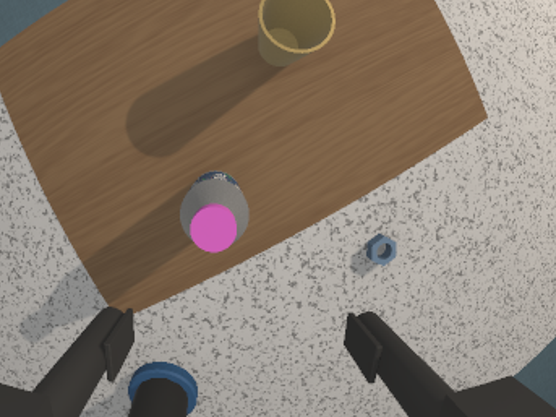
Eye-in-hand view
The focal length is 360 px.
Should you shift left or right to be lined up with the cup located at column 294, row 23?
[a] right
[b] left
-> a
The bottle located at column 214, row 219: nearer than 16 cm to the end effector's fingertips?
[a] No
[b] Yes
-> b
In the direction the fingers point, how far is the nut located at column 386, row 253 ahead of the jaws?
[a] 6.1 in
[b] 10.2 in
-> b
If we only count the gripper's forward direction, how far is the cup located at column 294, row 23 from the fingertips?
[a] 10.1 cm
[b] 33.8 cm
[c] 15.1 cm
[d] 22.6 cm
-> d
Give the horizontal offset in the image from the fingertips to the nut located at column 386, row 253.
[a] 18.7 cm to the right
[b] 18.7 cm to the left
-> a
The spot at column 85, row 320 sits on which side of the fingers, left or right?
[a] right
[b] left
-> b
